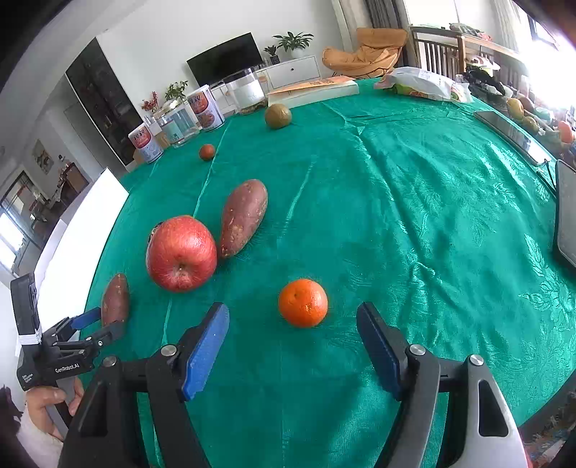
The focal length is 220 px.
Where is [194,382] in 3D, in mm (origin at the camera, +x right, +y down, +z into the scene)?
(-35, 49, 64)

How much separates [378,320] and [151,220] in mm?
367

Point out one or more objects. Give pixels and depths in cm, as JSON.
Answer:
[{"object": "green tablecloth", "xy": [396, 202], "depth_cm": 19.2}, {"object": "tangerine", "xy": [302, 302], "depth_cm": 13.7}]

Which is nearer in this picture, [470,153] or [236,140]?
[470,153]

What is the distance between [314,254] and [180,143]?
1.790 feet

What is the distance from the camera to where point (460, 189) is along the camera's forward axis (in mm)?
177

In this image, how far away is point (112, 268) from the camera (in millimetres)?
283

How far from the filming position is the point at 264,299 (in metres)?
0.176

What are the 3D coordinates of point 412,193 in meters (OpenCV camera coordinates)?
(0.120, -0.053, 0.192)

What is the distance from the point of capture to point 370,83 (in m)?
0.427

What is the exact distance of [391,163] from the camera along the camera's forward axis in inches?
8.88

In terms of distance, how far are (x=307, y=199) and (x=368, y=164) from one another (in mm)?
86

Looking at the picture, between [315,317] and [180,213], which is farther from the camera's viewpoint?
[180,213]

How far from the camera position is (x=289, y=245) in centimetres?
20.1

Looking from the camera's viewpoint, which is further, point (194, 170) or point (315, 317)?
point (194, 170)

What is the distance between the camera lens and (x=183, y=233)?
16.6 cm

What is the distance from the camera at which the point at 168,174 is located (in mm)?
415

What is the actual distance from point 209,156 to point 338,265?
1.063ft
